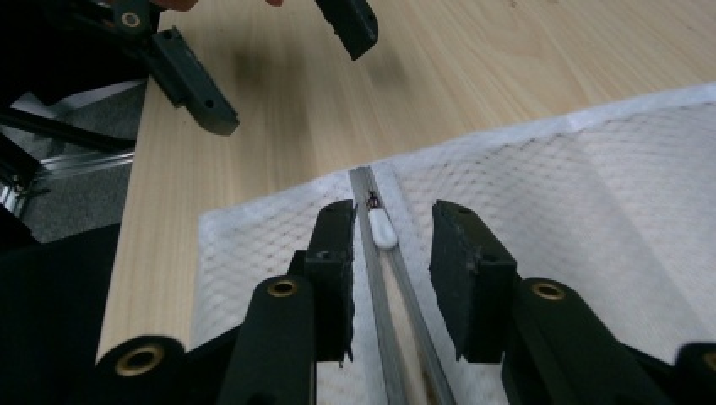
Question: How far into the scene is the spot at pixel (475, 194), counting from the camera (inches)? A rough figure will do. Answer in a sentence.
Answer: The camera is separated from the spot at pixel (475, 194) by 7 inches.

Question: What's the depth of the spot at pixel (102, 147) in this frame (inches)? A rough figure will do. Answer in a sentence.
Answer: From the look of it, the spot at pixel (102, 147) is 44 inches from the camera.

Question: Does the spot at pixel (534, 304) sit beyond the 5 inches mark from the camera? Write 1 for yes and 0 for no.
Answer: 0

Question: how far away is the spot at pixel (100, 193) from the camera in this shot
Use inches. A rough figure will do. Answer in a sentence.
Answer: From the look of it, the spot at pixel (100, 193) is 43 inches from the camera.

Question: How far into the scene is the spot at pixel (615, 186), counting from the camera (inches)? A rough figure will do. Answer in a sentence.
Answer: The distance from the camera to the spot at pixel (615, 186) is 7 inches.

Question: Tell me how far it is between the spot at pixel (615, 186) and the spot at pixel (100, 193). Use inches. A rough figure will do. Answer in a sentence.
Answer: The spot at pixel (100, 193) lies at a distance from the spot at pixel (615, 186) of about 51 inches.

